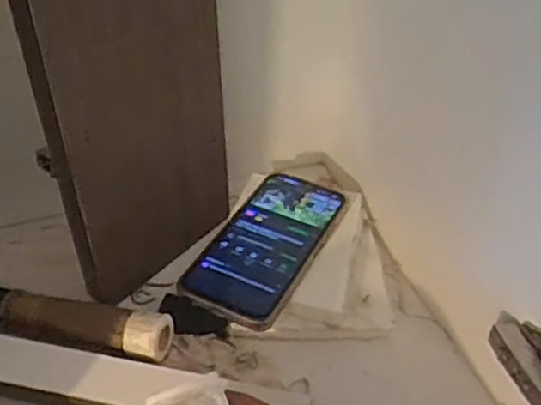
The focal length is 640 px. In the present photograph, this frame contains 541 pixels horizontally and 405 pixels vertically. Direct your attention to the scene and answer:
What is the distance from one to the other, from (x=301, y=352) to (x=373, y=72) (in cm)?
25.3

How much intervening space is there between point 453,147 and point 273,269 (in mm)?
169

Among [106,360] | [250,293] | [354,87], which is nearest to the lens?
[106,360]

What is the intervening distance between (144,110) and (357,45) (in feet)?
0.709

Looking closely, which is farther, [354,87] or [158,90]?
[354,87]

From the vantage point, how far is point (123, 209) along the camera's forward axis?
48.4 cm

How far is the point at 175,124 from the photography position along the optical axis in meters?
0.494

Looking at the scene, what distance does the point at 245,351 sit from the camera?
48.0cm

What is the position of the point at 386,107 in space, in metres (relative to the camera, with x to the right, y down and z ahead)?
(0.102, -0.083, 0.563)

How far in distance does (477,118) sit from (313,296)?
0.587ft

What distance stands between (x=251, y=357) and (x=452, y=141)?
0.740ft

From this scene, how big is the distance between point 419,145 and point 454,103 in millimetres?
60

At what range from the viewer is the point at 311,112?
644mm

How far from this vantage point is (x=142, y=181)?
1.612 ft

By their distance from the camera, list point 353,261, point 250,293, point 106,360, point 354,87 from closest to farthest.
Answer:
point 106,360 → point 250,293 → point 353,261 → point 354,87

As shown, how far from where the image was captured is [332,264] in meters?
0.514

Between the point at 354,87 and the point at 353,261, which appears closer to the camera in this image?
the point at 353,261

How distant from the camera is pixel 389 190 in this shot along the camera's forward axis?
584 millimetres

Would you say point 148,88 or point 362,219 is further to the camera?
point 362,219

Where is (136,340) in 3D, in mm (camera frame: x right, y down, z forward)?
(-92, 95, 445)

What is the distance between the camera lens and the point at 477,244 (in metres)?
0.501

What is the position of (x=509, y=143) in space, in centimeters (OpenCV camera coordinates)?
(16.3, -4.0, 43.6)

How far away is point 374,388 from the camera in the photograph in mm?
492
